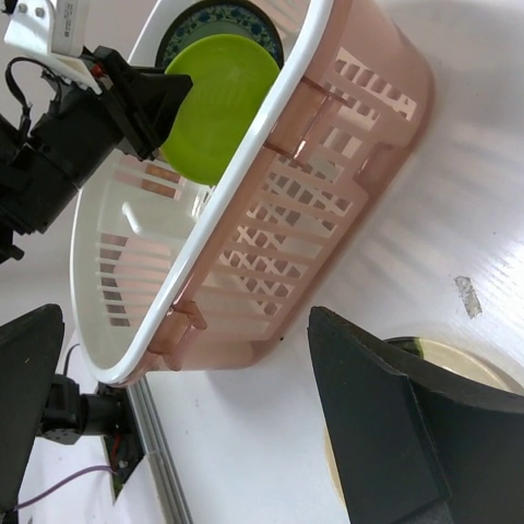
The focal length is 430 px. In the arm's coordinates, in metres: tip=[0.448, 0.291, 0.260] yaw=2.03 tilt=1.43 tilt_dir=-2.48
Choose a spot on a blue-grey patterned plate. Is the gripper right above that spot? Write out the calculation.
Blue-grey patterned plate: pixel (211, 16)
Going straight down, the gripper lands at: (491, 384)
Error right in the picture: about -0.113 m
Error up in the picture: about 0.381 m
Picture right, in the arm's axes = (cos(yaw), sin(yaw)) = (cos(2.03), sin(2.03)) = (-0.443, 0.896)
Picture up, in the arm's axes = (-sin(yaw), cos(yaw)) = (-0.896, -0.443)
Move = error right * picture right + error up * picture up = -0.113 * (-0.443, 0.896) + 0.381 * (-0.896, -0.443) = (-0.291, -0.270) m
New position = tip + move = (0.448, 0.291) + (-0.291, -0.270) = (0.157, 0.021) m
Distance to move = sqrt((-0.291)^2 + (-0.270)^2) = 0.397 m
Lined up (within 0.02 m)? 0.397 >= 0.02, so no
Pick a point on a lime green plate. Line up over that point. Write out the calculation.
Lime green plate: pixel (233, 71)
Going straight down, the gripper lands at: (491, 384)
Error right in the picture: about -0.105 m
Error up in the picture: about 0.304 m
Picture right, in the arm's axes = (cos(yaw), sin(yaw)) = (cos(2.03), sin(2.03)) = (-0.443, 0.896)
Picture up, in the arm's axes = (-sin(yaw), cos(yaw)) = (-0.896, -0.443)
Move = error right * picture right + error up * picture up = -0.105 * (-0.443, 0.896) + 0.304 * (-0.896, -0.443) = (-0.226, -0.229) m
New position = tip + move = (0.448, 0.291) + (-0.226, -0.229) = (0.222, 0.062) m
Distance to move = sqrt((-0.226)^2 + (-0.229)^2) = 0.322 m
Lined up to begin with (within 0.02 m)? 0.322 >= 0.02, so no
